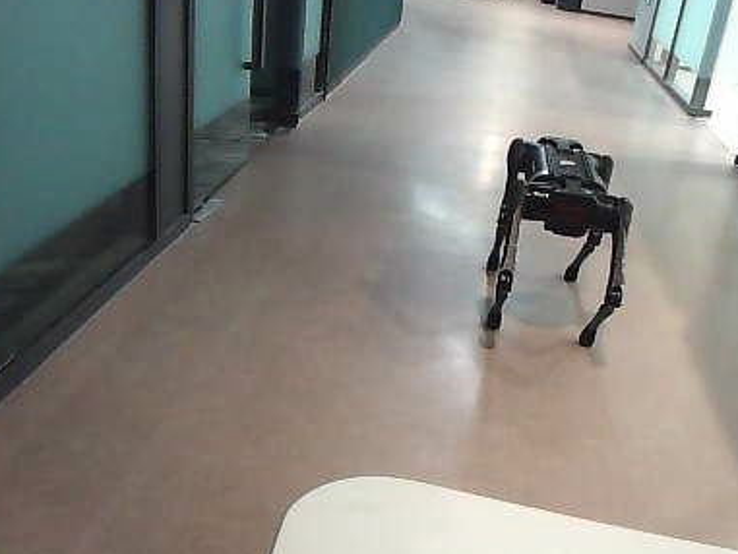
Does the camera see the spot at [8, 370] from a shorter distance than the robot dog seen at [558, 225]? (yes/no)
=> Yes.
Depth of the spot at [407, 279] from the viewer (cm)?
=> The camera is 268.0 cm from the spot at [407, 279].
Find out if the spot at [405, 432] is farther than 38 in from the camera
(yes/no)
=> Yes.
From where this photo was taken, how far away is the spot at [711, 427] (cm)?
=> It's roughly 202.1 cm from the lens.
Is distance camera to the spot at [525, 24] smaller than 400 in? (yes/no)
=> Yes.
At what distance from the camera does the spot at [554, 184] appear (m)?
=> Somewhere near 2.306 m.
